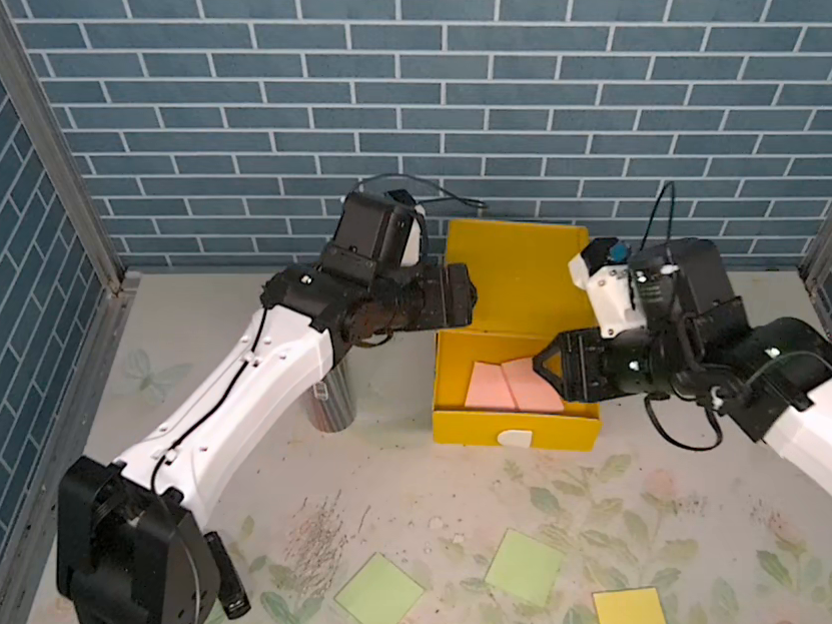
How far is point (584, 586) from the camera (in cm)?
89.9
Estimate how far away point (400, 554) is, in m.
0.924
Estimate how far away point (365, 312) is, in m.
0.620
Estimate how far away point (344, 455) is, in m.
1.019
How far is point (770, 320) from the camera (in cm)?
118.7
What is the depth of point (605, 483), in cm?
99.5
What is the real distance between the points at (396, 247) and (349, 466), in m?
0.432
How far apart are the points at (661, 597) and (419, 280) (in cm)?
48.4
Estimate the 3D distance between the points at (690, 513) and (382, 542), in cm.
40.2
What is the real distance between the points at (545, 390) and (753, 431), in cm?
37.7
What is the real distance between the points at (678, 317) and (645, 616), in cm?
46.0
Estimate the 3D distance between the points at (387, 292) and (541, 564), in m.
0.427
